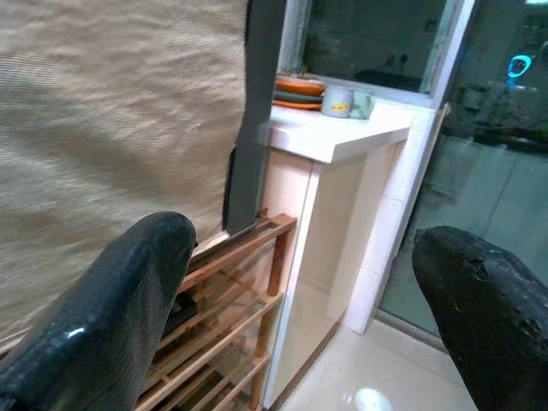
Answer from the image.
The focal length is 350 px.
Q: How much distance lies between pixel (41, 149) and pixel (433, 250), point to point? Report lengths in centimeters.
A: approx 28.5 cm
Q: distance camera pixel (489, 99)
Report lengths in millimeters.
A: Around 1017 mm.
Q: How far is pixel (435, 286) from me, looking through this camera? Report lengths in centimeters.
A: 8.9 cm, roughly.
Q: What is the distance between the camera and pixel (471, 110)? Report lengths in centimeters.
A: Maybe 103.6 cm.
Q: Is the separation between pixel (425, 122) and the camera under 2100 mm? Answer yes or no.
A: yes
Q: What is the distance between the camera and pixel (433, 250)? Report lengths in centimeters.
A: That's 8.8 cm.
